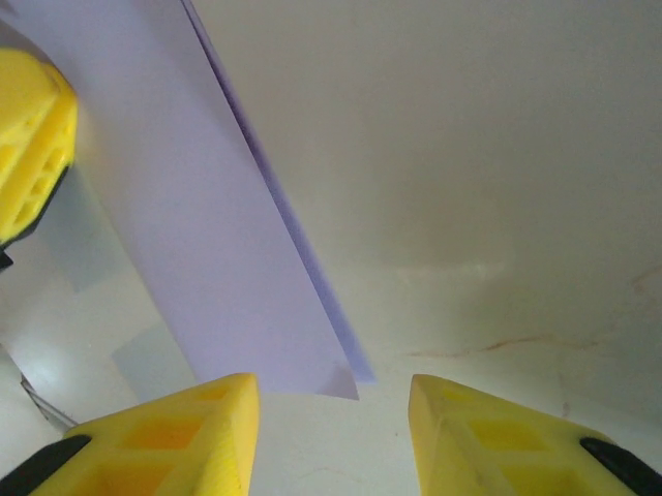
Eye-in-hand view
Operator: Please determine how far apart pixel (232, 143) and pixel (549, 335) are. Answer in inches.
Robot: 4
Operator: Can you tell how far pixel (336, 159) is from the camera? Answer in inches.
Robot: 4
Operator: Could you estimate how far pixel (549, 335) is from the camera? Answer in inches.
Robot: 3
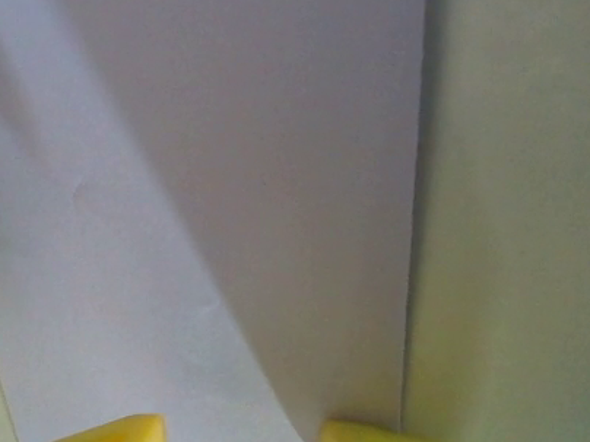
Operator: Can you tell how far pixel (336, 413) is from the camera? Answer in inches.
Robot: 4
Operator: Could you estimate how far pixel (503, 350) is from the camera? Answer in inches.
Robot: 3
